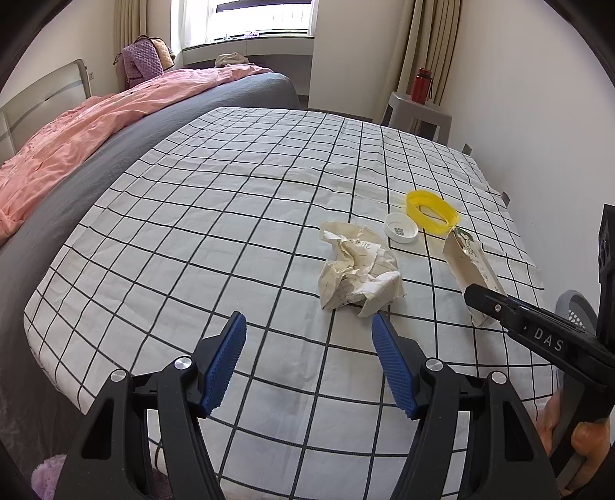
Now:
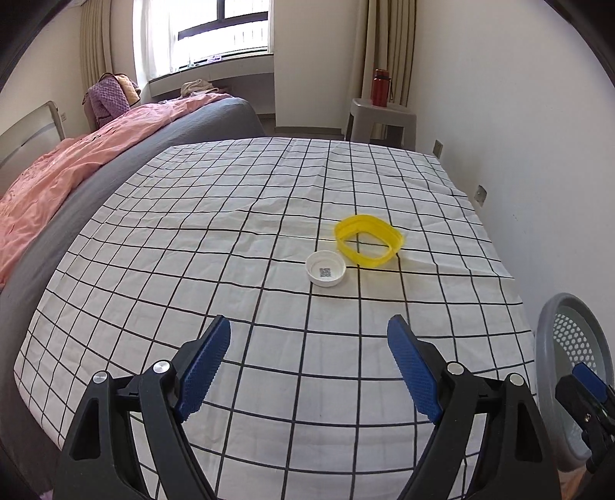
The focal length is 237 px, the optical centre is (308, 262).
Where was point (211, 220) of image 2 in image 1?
[286, 172]
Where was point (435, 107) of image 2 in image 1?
[468, 112]
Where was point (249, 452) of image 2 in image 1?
[345, 388]
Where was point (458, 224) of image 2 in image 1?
[495, 216]
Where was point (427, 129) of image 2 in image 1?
[459, 131]
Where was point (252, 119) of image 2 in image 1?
[293, 97]
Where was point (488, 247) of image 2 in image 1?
[517, 240]
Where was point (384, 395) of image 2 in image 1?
[454, 337]
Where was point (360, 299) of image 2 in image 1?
[429, 257]
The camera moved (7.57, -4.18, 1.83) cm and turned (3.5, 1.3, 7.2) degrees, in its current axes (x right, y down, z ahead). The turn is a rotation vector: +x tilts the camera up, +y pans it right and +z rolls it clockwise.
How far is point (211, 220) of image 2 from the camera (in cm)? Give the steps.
Same point in image 1: (286, 172)
Lens distortion: too large to triangulate
Estimated depth: about 29.2 cm
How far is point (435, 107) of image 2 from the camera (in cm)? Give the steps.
Same point in image 1: (468, 112)
Lens distortion: too large to triangulate
Estimated depth: about 99.0 cm
